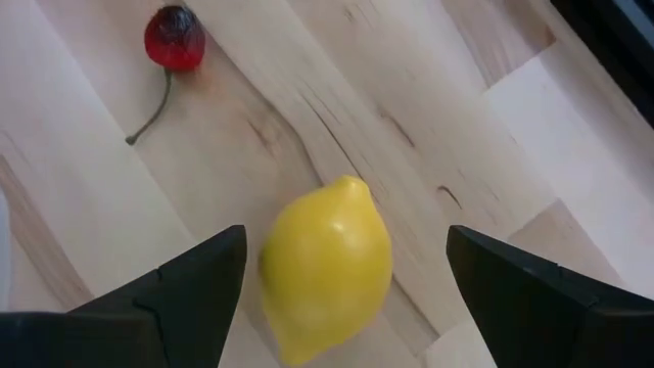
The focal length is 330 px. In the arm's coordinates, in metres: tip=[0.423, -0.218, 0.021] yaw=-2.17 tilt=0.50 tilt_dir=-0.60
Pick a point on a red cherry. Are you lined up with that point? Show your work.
Red cherry: pixel (175, 38)
Spot straight below the gripper: (357, 239)
Error right in the image ≈ -0.067 m
Error up in the image ≈ 0.074 m
Image right, in the arm's axes = (cos(yaw), sin(yaw)) = (cos(-2.17), sin(-2.17)) = (-0.564, -0.826)
Image up, in the arm's axes = (-sin(yaw), cos(yaw)) = (0.826, -0.564)
Move = error right × image right + error up × image up = -0.067 × (-0.564, -0.826) + 0.074 × (0.826, -0.564) = (0.099, 0.014) m
Target = tip + move = (0.423, -0.218) + (0.099, 0.014) = (0.522, -0.204) m
Length of the move = √(0.099² + 0.014²) = 0.100 m
Lined up (within 0.02 m)? 0.100 ≥ 0.02, so no
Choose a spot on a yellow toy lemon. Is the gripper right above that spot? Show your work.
Yellow toy lemon: pixel (327, 268)
Spot straight below the gripper: (357, 239)
Error right in the image ≈ -0.010 m
Error up in the image ≈ -0.008 m
Image right, in the arm's axes = (cos(yaw), sin(yaw)) = (cos(-2.17), sin(-2.17)) = (-0.564, -0.826)
Image up, in the arm's axes = (-sin(yaw), cos(yaw)) = (0.826, -0.564)
Move = error right × image right + error up × image up = -0.010 × (-0.564, -0.826) + (-0.008) × (0.826, -0.564) = (-0.001, 0.013) m
Target = tip + move = (0.423, -0.218) + (-0.001, 0.013) = (0.422, -0.205) m
Length of the move = √((-0.001)² + 0.013²) = 0.013 m
Lined up (within 0.02 m)? 0.013 < 0.02, so yes
